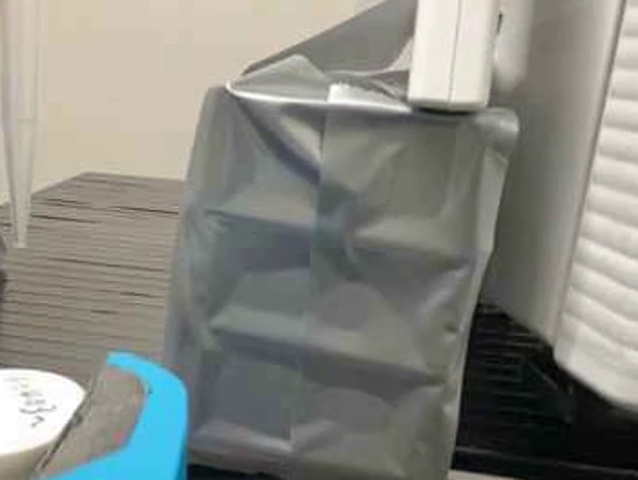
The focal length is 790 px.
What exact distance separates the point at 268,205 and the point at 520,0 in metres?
0.125

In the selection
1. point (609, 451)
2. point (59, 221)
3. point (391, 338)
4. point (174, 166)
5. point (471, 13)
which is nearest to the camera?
point (471, 13)

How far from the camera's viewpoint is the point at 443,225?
0.221 metres

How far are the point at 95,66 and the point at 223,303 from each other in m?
0.716

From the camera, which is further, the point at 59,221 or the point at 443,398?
the point at 59,221

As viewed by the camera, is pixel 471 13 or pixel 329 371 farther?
pixel 329 371

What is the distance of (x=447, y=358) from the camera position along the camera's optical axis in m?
0.230

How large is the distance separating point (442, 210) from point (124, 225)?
0.394m

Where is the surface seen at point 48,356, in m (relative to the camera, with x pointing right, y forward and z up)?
(-0.111, 0.315, -0.048)

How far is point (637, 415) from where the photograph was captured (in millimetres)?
213

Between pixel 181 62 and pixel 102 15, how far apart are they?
0.099 metres

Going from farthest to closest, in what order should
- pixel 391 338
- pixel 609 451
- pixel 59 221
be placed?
1. pixel 59 221
2. pixel 609 451
3. pixel 391 338

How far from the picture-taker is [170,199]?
697 millimetres

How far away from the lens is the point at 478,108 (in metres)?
0.209

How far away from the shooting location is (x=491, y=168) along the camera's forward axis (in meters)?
0.217

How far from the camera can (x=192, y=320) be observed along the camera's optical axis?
0.232 metres

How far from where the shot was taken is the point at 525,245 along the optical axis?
0.869 ft

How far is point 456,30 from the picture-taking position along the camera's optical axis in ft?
0.675

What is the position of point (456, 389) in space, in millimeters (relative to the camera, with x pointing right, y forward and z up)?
(40, 233, -44)

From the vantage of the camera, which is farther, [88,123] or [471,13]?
[88,123]

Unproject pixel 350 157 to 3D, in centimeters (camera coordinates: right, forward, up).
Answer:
(0.8, 21.8, 2.2)

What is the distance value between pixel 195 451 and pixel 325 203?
8.9 centimetres
